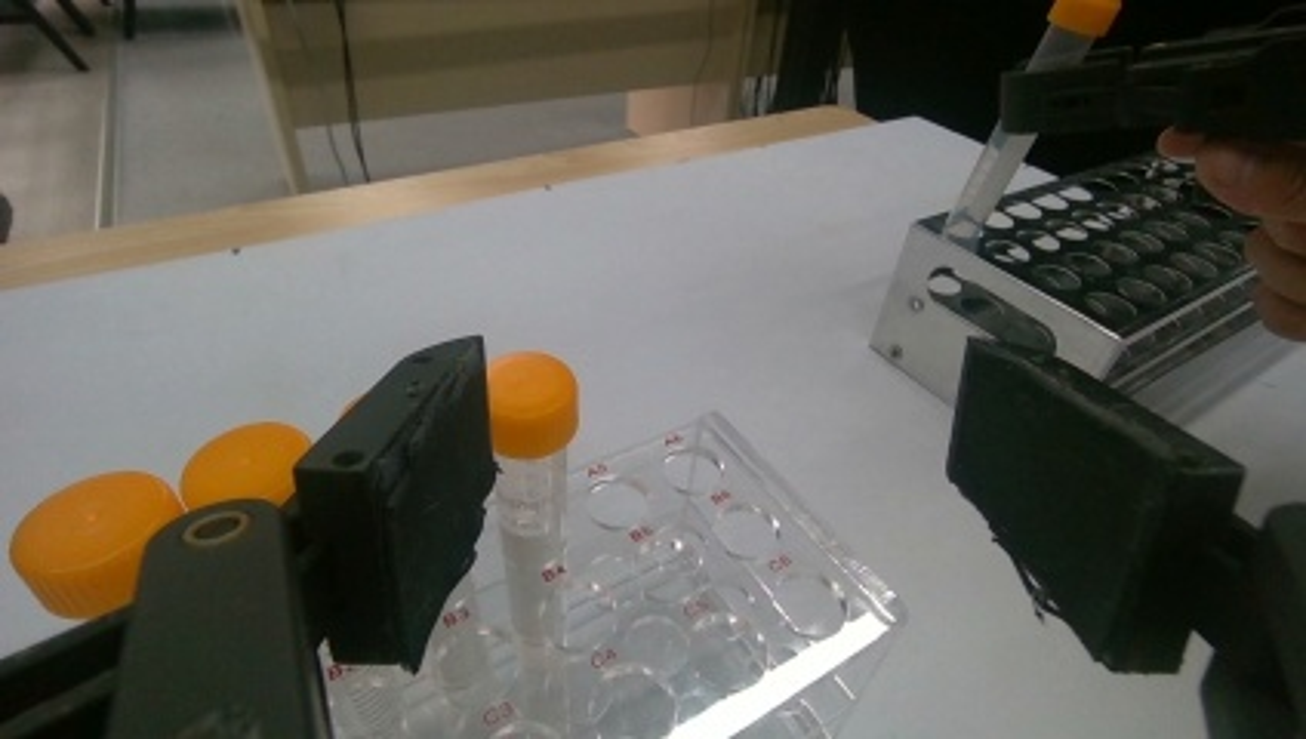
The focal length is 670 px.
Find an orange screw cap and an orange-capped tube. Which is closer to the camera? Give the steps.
Orange screw cap: pixel (531, 380), depth ≈ 13.3 cm
Orange-capped tube: pixel (84, 534), depth ≈ 10.0 cm
Comparison: 10.0 < 13.3
Answer: orange-capped tube
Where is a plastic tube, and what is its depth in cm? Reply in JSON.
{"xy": [1073, 32], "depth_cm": 24.5}
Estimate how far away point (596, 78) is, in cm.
163.0
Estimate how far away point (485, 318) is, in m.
0.352
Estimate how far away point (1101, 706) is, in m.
0.214
